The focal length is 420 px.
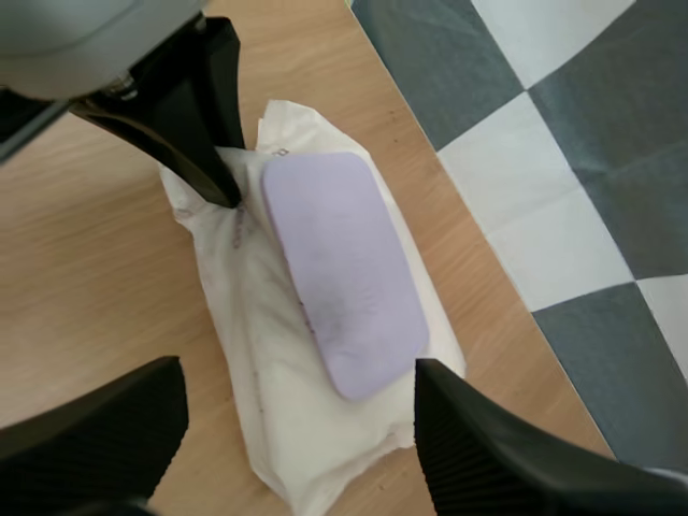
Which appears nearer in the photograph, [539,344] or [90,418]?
[90,418]

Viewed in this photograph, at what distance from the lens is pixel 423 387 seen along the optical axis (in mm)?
107

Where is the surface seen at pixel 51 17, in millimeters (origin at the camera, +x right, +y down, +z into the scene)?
(-46, -38, 64)

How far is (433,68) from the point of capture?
1.061 feet

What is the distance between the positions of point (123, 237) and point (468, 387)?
0.208 meters

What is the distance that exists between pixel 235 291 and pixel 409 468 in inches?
6.58

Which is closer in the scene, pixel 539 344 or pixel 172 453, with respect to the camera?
pixel 172 453

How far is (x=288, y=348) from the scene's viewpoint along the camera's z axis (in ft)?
0.605

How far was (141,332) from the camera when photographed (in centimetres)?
22.3

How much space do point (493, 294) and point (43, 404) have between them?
30.2cm

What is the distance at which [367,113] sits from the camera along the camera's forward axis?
0.326 m

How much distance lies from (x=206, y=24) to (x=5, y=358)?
179 millimetres

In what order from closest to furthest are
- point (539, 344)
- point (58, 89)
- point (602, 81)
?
1. point (58, 89)
2. point (602, 81)
3. point (539, 344)

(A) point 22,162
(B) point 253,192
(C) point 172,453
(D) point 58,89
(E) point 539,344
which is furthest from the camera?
(E) point 539,344

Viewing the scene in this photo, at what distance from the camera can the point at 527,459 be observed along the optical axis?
0.210 feet

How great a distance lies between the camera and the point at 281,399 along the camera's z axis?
18.1 cm

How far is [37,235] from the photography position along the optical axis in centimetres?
21.3

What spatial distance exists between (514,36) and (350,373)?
0.827 ft

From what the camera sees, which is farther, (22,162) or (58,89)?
(22,162)

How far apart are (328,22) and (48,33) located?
31.0 centimetres

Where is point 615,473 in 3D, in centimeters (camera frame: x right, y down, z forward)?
(3.8, 3.0, 5.9)

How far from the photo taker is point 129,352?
0.218m

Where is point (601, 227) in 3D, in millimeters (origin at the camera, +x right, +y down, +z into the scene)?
(180, -25, 291)
